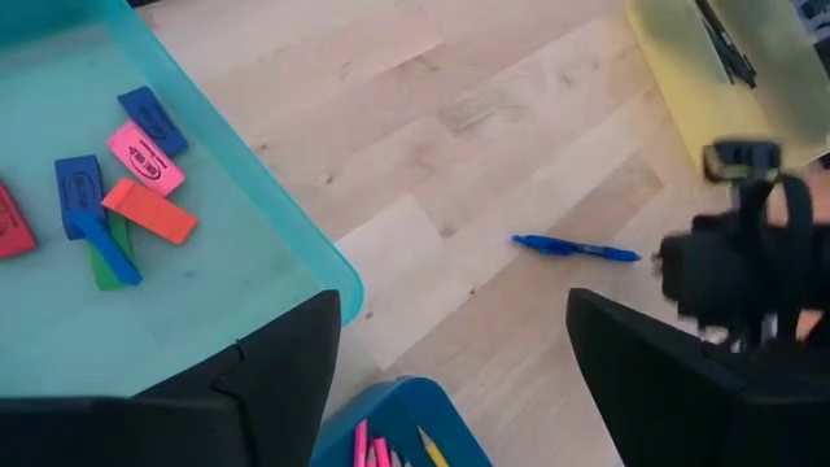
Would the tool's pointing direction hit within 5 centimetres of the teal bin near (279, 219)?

No

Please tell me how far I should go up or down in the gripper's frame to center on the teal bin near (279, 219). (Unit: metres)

In the end effector's frame, the vertical correction needed to align with the teal bin near (279, 219) is 0.030 metres down.

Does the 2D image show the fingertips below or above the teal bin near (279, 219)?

The fingertips appear below the teal bin near (279, 219) in the 2D image.

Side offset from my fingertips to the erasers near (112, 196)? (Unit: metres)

0.187 metres to the left, approximately.

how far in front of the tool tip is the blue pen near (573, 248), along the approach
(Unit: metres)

0.254 metres.

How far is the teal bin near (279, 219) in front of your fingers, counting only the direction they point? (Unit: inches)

Close to 6.8 inches.

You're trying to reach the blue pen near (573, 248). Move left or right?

Hmm, right.

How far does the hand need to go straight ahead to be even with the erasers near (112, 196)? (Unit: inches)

Still 5.4 inches.

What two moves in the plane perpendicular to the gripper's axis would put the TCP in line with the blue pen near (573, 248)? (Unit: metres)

It's 0.128 metres to the right and 0.082 metres down in the gripper's frame.

